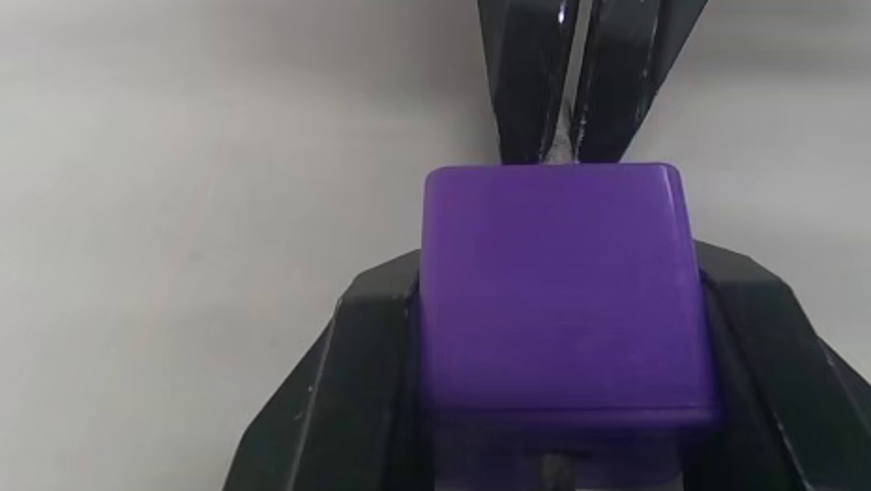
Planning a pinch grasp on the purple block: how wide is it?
28 mm
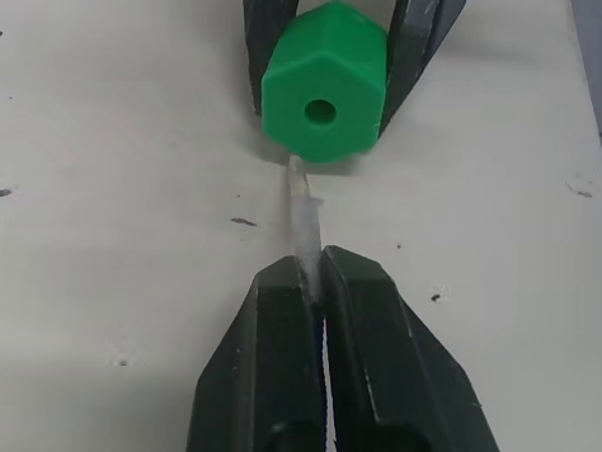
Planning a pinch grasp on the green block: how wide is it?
27 mm
